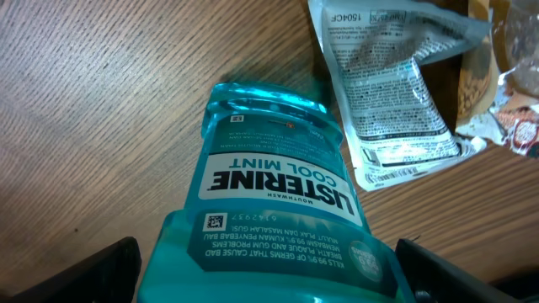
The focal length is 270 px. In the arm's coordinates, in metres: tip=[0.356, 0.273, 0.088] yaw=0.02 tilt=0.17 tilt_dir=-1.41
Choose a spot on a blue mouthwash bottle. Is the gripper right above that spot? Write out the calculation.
Blue mouthwash bottle: pixel (266, 241)
Where the gripper would land: (264, 118)
Error right in the picture ≈ 0.001 m
Error up in the picture ≈ 0.027 m (measured in the arm's xy plane; from this camera angle, the point appears below the landing spot)
Picture right, in the arm's axes = (cos(yaw), sin(yaw)) = (cos(0.02), sin(0.02)) = (1.000, 0.020)
Picture up, in the arm's axes = (-sin(yaw), cos(yaw)) = (-0.020, 1.000)
Move = error right × picture right + error up × picture up = 0.001 × (1.000, 0.020) + 0.027 × (-0.020, 1.000) = (0.000, 0.027) m
New position = tip + move = (0.356, 0.273) + (0.000, 0.027) = (0.356, 0.300) m
Distance to move = √(0.000² + 0.027²) = 0.027 m
Lined up (within 0.02 m)? 0.027 ≥ 0.02, so no
